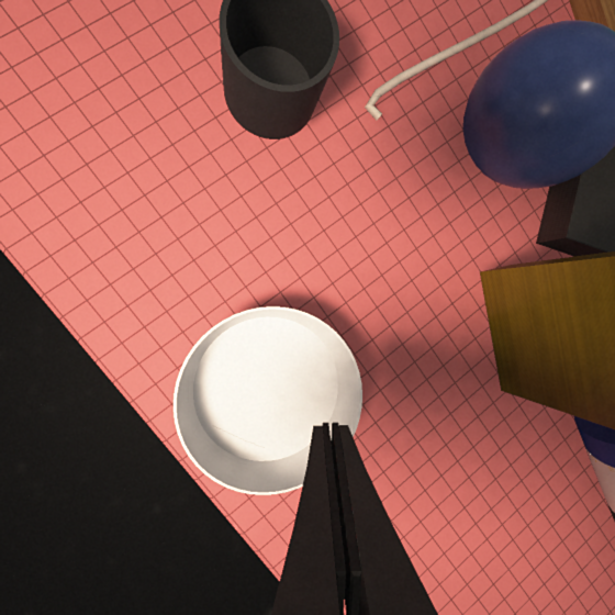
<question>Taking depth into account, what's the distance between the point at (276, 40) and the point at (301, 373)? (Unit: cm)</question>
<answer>15.7 cm.</answer>
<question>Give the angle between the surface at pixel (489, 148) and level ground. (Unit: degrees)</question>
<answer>90 degrees.</answer>
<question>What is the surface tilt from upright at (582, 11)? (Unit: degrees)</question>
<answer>0 degrees.</answer>
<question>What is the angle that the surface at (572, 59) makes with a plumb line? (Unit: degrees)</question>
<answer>64 degrees.</answer>
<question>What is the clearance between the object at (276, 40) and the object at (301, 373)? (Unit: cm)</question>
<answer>8.1 cm.</answer>
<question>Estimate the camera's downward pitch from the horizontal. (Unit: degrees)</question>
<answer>79 degrees.</answer>
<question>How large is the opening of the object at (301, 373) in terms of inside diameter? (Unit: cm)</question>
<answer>7.9 cm.</answer>
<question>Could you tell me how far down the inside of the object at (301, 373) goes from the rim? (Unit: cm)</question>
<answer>2.1 cm.</answer>
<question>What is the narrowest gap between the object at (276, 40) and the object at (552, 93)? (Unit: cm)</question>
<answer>6.7 cm.</answer>
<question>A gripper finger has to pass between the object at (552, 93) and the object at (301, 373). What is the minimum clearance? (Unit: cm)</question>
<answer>10.5 cm.</answer>
